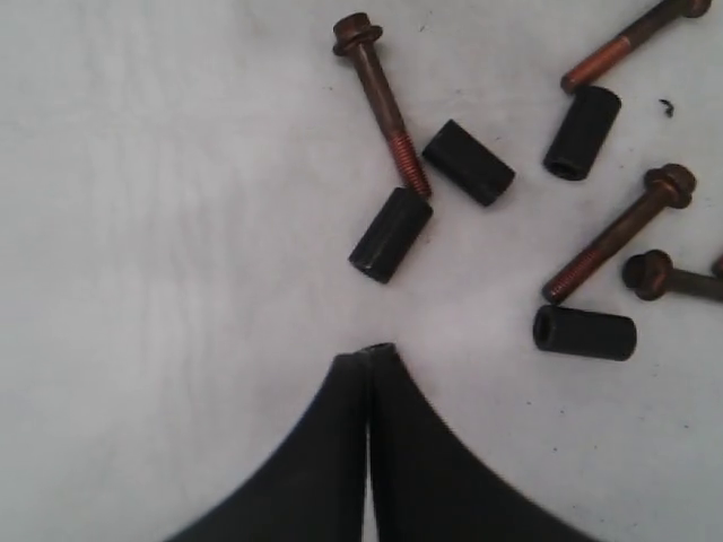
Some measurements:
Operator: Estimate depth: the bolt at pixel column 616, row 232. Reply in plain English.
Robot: About 216 mm.
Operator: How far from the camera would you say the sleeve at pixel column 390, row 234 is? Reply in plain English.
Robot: It's about 202 mm away.
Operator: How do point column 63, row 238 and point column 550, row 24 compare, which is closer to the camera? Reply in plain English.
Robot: Point column 63, row 238 is closest.
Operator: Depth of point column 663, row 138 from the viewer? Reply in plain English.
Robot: About 233 mm.
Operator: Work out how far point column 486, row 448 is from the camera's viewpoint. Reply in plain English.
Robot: It's roughly 210 mm from the lens.
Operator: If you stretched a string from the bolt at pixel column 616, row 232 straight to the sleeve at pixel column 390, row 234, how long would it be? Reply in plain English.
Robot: It comes to 89 mm.
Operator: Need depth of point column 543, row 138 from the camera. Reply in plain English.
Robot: About 225 mm from the camera.
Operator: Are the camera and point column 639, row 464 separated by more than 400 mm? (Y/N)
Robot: N
